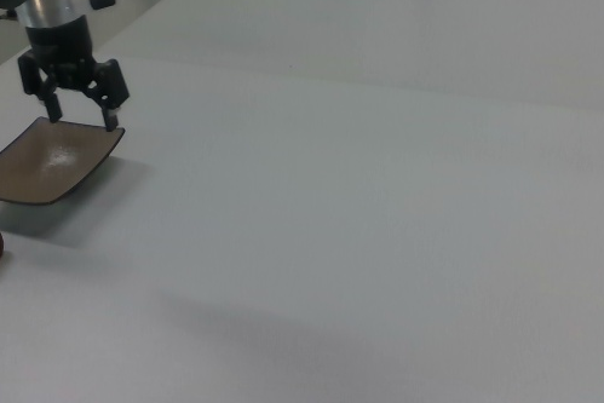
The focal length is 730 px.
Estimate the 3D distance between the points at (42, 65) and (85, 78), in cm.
6.5
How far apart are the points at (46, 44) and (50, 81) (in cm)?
7.8
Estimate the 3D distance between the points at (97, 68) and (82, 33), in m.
0.049
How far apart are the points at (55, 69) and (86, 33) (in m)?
0.070
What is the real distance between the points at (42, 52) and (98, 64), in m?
0.070
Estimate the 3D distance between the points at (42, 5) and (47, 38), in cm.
4.7
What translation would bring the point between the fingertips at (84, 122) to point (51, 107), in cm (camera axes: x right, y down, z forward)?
-4.5, -2.2, -0.3
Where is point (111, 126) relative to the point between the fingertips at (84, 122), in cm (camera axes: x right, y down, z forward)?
4.5, 0.5, -2.8
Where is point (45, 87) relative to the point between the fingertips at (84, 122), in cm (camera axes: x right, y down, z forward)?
-4.3, -4.8, -3.6
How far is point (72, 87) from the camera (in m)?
0.974
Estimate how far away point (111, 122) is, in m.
0.989
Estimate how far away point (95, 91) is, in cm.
96.3
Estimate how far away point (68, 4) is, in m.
0.889
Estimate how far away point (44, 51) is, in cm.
91.8
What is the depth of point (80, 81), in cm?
95.5
